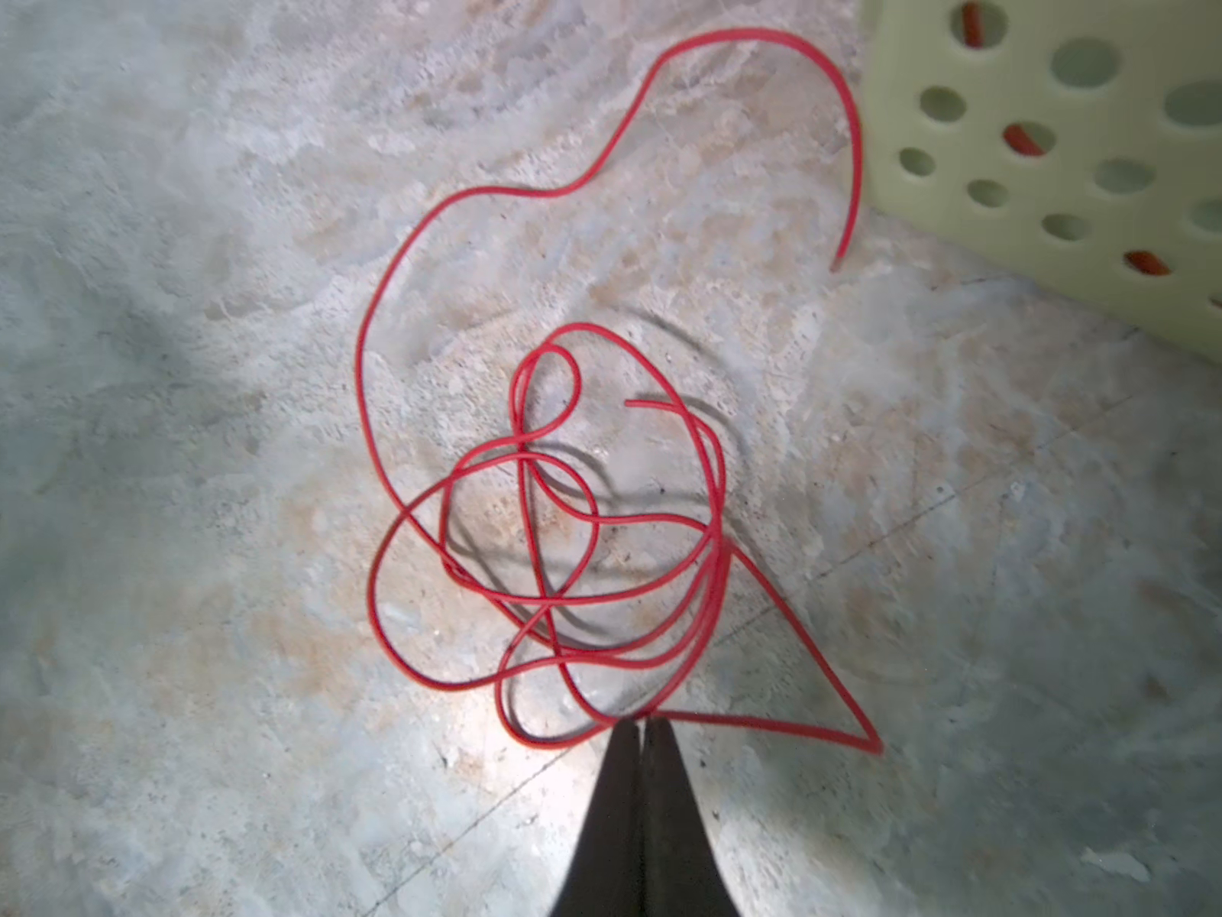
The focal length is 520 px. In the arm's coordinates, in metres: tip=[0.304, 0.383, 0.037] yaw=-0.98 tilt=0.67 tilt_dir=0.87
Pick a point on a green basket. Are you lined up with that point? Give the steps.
Green basket: at (1076, 159)
Going straight down, the gripper lands at: (660, 698)
Error right in the image ≈ 0.074 m
Error up in the image ≈ 0.089 m
Image right, in the arm's axes = (cos(yaw), sin(yaw)) = (cos(-0.98), sin(-0.98)) = (0.557, -0.830)
Image up, in the arm's axes = (-sin(yaw), cos(yaw)) = (0.830, 0.557)
Move = error right · image right + error up · image up = 0.074 · (0.557, -0.830) + 0.089 · (0.830, 0.557) = (0.115, -0.012) m
New position = tip + move = (0.304, 0.383) + (0.115, -0.012) = (0.419, 0.371) m
Length of the move = √(0.115² + (-0.012)²) = 0.116 m
Lined up (within 0.02 m)? 0.116 ≥ 0.02, so no
